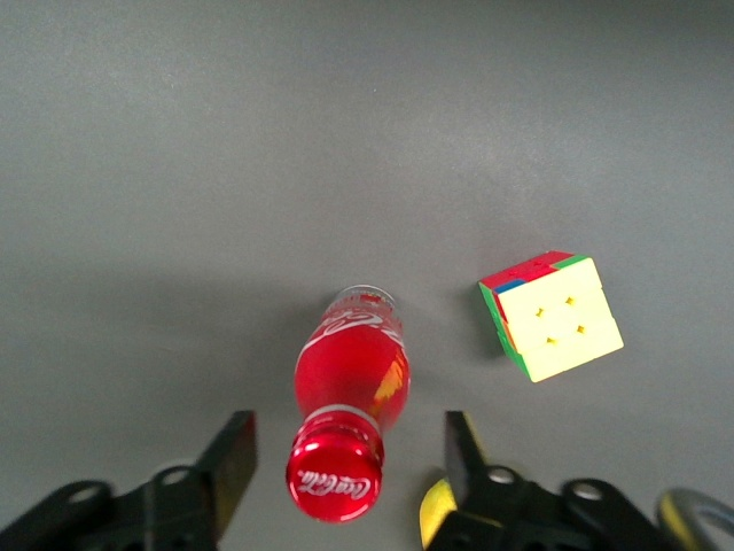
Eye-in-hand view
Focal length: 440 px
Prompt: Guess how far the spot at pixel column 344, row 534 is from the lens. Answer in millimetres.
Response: Around 331 mm.

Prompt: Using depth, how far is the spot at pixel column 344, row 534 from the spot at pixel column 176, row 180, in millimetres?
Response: Around 284 mm.

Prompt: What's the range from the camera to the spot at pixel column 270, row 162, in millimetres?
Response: Around 295 mm.

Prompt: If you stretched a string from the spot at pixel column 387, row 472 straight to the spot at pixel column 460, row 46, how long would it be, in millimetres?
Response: Around 299 mm.

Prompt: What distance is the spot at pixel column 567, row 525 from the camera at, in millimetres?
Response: Around 93 mm.

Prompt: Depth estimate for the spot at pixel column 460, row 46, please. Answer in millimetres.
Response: Around 284 mm.

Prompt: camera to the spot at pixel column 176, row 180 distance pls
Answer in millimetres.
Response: Around 297 mm.

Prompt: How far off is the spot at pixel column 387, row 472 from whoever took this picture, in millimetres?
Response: Around 324 mm.

